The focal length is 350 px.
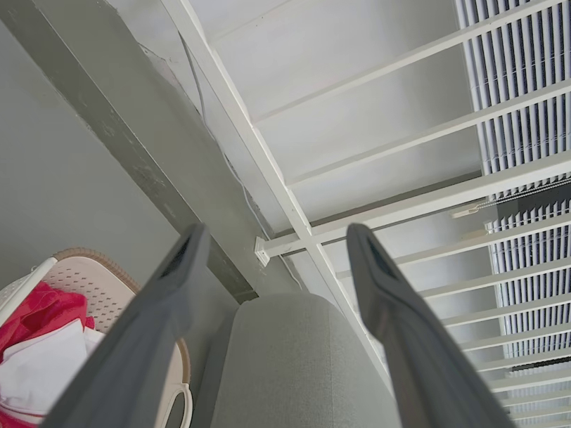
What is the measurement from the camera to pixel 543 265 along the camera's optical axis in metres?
1.08

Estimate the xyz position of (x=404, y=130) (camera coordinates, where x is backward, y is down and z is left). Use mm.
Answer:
(-1049, -251, -355)

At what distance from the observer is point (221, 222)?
912 millimetres

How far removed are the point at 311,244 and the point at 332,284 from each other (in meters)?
0.19

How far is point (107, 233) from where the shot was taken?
63.0cm

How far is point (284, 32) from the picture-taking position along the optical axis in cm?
90.1

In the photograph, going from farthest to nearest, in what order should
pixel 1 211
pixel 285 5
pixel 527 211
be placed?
pixel 527 211 > pixel 285 5 > pixel 1 211

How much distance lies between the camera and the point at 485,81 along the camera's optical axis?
785 mm

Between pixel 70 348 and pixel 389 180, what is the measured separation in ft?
3.19

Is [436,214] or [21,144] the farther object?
[436,214]

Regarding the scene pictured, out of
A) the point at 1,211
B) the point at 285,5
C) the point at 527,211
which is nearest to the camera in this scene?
the point at 1,211

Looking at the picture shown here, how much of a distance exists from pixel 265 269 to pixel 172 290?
39.91 inches

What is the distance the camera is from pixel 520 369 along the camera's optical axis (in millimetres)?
1373

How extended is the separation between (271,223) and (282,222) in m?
0.04

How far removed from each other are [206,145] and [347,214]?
530 millimetres

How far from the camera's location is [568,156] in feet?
2.77

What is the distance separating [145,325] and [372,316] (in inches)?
2.08

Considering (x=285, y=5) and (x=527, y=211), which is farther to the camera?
(x=527, y=211)

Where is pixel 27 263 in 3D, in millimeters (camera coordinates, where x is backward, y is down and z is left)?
(-475, 72, 377)

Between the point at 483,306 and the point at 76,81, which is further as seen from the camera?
the point at 483,306

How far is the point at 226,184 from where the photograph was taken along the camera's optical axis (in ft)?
3.32

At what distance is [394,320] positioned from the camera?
0.07 meters

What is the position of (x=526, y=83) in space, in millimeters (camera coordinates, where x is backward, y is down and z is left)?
(-774, -288, -532)
